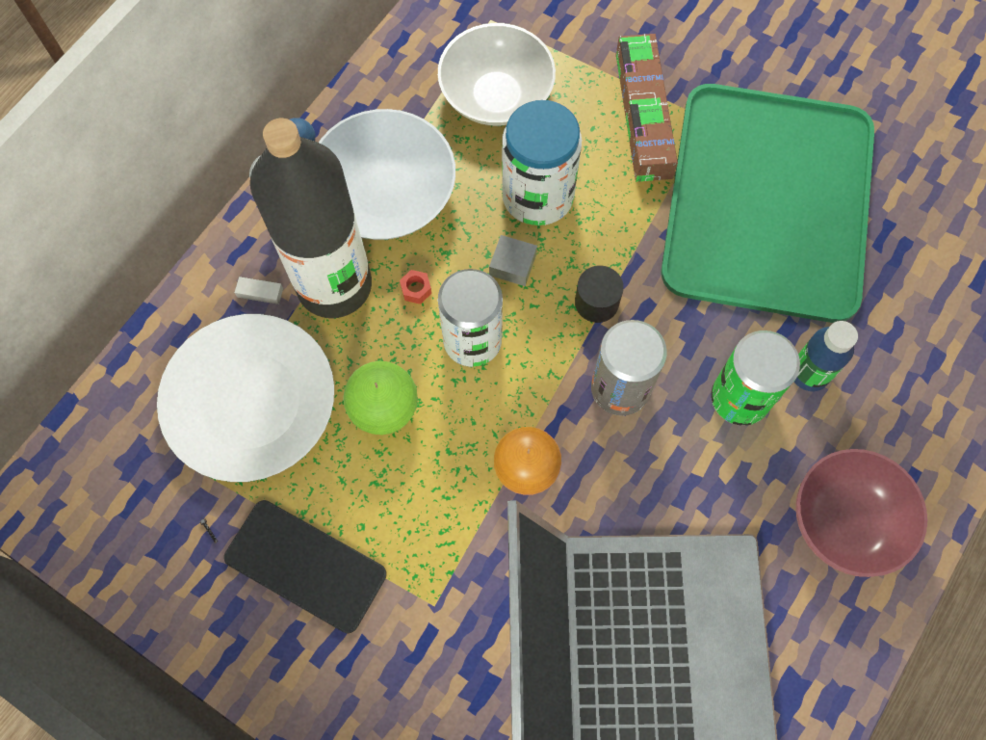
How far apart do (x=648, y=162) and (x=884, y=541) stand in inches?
19.43

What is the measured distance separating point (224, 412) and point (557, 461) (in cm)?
37.0

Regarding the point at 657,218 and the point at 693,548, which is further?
the point at 657,218

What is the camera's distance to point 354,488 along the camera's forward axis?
43.18 inches

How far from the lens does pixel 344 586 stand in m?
1.05

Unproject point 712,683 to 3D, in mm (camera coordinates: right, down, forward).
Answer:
(218, 312, 1017)

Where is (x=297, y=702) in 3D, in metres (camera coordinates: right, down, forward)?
(-0.196, 0.333, 1.023)

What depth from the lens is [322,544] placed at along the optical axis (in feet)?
3.50

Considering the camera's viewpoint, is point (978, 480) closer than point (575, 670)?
No

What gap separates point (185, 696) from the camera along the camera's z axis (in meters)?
1.16

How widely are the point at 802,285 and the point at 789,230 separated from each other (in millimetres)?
71

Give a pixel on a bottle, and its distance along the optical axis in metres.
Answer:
(311, 221), 0.951 metres

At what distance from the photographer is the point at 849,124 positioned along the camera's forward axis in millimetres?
1245

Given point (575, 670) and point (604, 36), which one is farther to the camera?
point (604, 36)

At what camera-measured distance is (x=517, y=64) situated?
1269 millimetres

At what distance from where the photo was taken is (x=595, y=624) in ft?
3.40

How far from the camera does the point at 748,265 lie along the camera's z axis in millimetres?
1182

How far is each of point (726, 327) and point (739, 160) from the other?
217 mm
